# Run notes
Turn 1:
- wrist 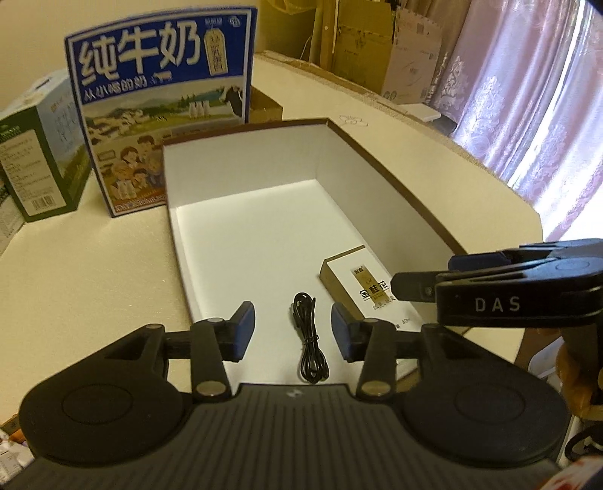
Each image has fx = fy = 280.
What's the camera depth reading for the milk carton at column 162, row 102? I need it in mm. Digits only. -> 286
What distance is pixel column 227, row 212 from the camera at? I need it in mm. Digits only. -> 402
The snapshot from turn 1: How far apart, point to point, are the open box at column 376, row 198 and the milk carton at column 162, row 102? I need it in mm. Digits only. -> 294
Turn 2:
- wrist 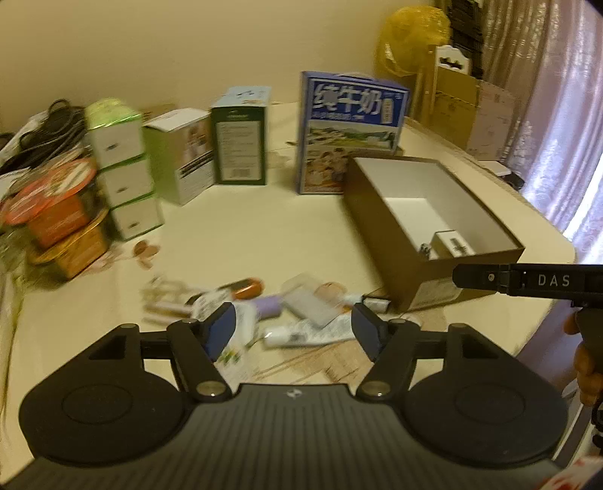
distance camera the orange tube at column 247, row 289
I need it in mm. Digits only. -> 417
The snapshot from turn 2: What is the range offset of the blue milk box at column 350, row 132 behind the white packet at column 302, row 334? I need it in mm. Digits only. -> 204
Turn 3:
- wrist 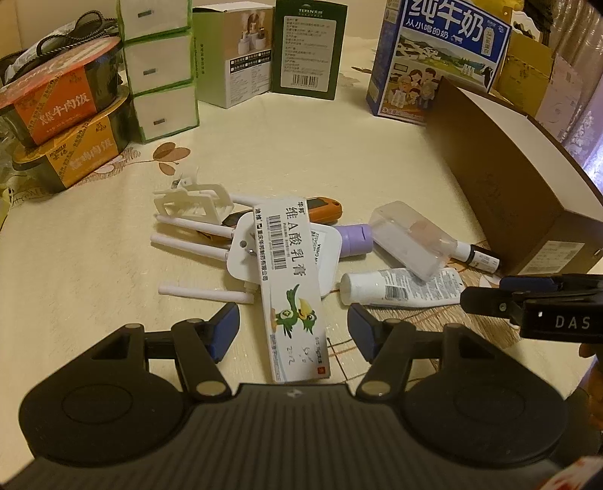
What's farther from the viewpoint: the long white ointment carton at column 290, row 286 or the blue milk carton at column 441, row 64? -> blue milk carton
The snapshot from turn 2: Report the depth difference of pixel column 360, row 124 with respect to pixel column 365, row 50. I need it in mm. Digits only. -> -677
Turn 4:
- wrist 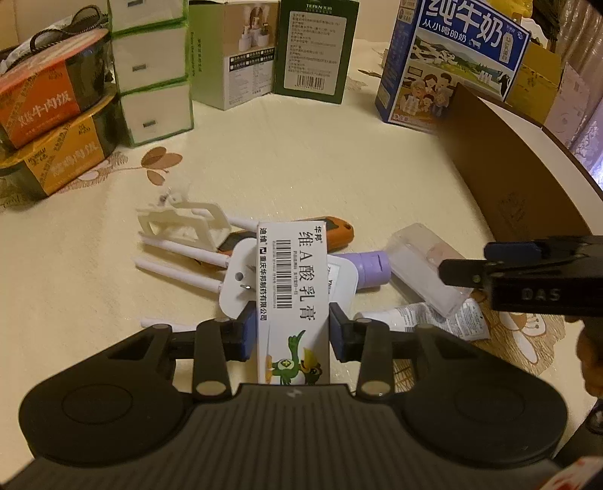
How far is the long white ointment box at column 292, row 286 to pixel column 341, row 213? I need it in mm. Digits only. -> 162
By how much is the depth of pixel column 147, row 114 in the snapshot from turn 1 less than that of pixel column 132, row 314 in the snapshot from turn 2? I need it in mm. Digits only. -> 94
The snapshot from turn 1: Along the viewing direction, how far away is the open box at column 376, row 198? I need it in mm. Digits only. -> 348
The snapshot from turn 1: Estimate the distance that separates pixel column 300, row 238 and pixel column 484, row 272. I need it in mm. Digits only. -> 289
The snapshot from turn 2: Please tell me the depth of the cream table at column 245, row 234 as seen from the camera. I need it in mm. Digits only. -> 548
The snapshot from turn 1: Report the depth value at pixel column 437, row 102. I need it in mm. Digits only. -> 1368
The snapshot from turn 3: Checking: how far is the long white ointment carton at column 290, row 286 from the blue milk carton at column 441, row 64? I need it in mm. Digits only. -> 475
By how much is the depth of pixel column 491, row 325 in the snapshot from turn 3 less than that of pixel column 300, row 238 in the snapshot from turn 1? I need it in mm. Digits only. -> 159
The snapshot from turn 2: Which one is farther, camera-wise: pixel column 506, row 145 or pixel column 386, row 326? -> pixel column 506, row 145
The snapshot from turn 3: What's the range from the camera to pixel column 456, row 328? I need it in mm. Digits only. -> 84
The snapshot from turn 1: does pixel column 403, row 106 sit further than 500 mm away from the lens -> yes
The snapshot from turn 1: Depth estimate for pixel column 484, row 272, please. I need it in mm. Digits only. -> 109
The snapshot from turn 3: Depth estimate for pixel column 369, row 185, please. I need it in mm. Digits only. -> 345
